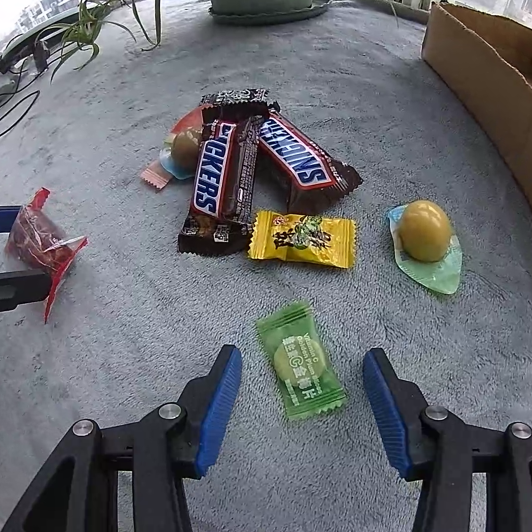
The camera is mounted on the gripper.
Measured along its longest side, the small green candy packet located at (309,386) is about 47 mm.
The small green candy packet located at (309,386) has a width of 22 mm.
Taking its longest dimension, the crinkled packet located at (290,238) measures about 47 mm.
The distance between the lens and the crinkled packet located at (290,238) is 133 mm.
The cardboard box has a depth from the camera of 127 mm.
